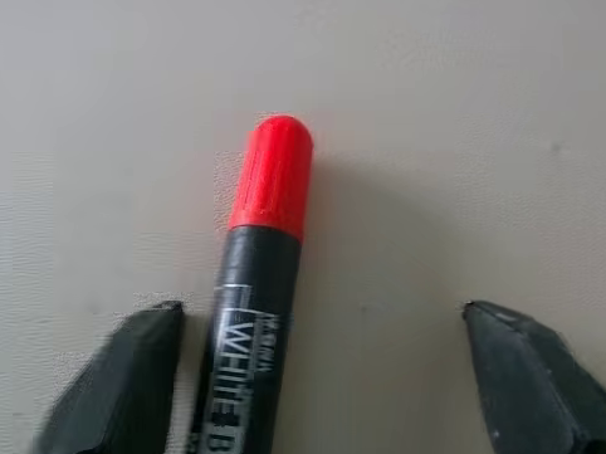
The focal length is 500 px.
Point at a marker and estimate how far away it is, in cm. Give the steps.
Location: (248, 311)
Endpoints: (206, 350), (282, 365)
Span in pixels = sqrt((282 - 206)^2 + (365 - 350)^2) = 77 px
Actual span: about 1.7 cm
Depth = focal length * actual span / span in pixels = 500 * 1.7 / 77 = 11.0 cm
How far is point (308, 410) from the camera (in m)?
0.122
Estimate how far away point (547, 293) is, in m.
0.130
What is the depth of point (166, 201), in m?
0.129
